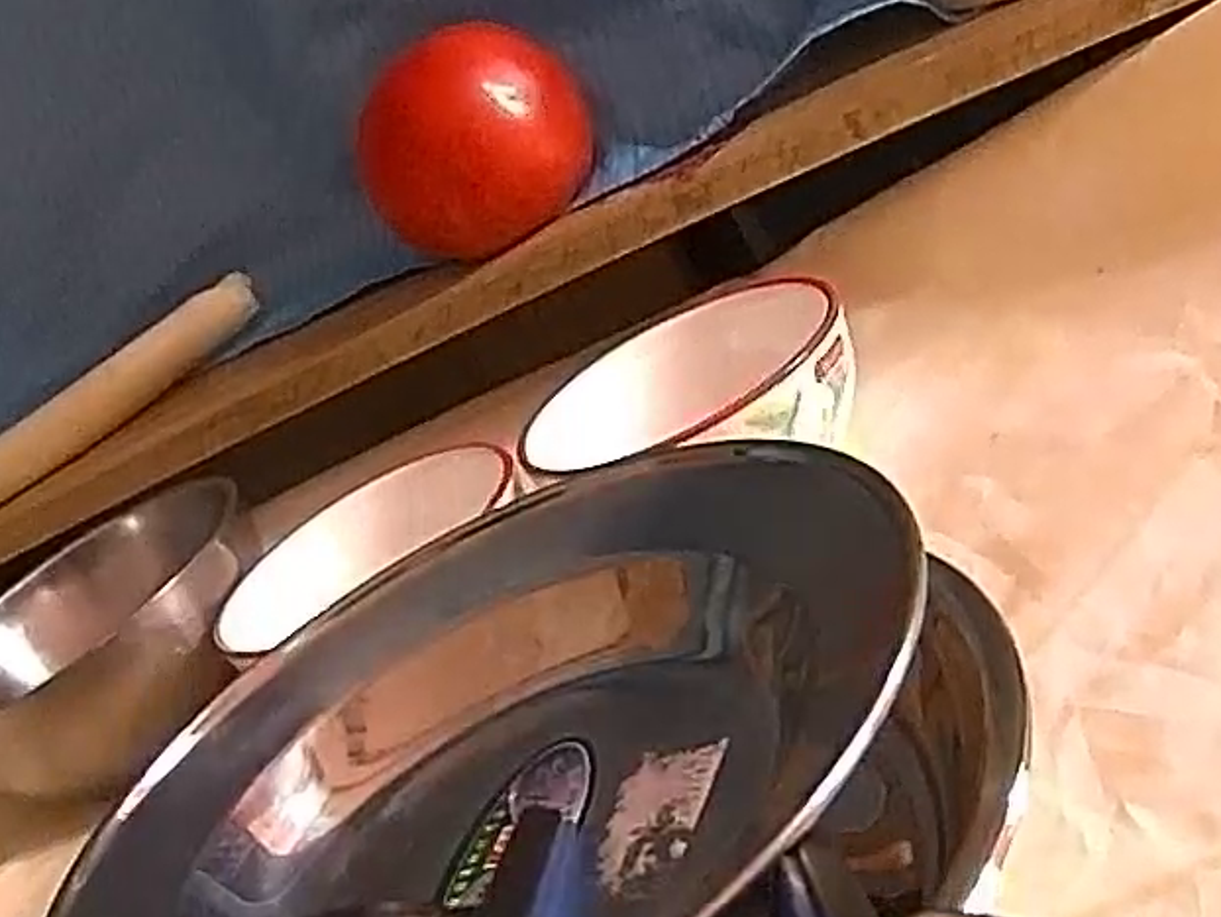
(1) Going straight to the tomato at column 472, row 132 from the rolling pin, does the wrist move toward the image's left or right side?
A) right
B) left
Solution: A)
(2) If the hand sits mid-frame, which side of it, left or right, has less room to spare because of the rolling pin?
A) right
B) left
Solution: B)
